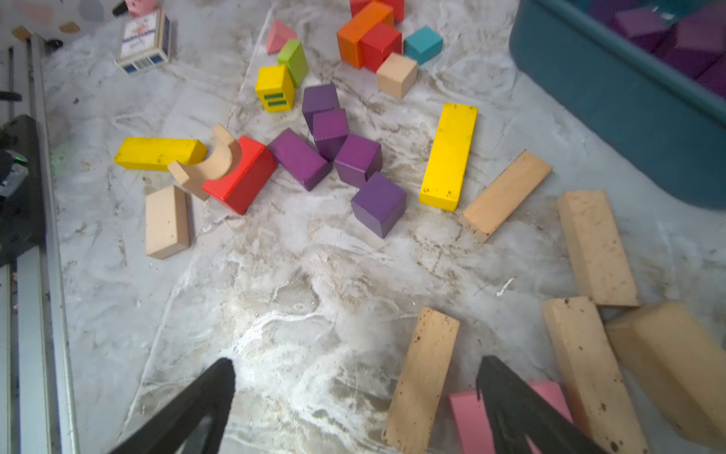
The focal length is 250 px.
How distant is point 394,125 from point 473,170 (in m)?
0.083

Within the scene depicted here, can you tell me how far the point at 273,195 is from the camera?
0.234m

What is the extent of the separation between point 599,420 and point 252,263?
0.785ft

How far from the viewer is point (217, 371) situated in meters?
0.085

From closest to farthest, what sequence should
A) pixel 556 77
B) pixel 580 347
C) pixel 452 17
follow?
pixel 580 347 < pixel 556 77 < pixel 452 17

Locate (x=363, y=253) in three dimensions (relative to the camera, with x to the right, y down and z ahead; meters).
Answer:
(0.004, 0.021, 0.201)

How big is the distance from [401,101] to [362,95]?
0.139 feet

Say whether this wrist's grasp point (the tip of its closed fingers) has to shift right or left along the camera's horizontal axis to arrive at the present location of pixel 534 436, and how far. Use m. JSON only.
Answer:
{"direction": "right", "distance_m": 0.046}

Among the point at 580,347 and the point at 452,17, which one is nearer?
the point at 580,347

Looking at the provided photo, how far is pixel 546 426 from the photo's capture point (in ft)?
0.209

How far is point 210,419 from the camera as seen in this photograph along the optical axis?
8.2 cm

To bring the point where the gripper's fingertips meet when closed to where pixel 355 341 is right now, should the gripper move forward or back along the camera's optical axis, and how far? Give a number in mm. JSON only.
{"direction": "forward", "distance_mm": 83}

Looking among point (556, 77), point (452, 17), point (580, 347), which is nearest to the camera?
point (580, 347)

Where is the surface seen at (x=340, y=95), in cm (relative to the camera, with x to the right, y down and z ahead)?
(-1.8, -12.7, 26.9)

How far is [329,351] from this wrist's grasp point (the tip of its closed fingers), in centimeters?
9.1

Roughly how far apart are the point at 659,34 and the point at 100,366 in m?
0.508

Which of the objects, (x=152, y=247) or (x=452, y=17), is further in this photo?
(x=452, y=17)

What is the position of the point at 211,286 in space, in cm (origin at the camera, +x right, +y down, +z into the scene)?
(-12.0, 4.7, 20.9)

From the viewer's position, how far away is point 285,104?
0.265m

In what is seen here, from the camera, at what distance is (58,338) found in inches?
8.33

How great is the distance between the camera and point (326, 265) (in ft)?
0.662

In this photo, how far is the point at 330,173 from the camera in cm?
23.4

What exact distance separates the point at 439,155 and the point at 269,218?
0.154 meters

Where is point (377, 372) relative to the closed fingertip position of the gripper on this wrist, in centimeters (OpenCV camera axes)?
(1.3, 4.1, 7.4)

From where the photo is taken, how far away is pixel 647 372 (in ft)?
0.457

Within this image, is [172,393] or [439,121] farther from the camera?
[439,121]

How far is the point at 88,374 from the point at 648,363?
14.64 inches
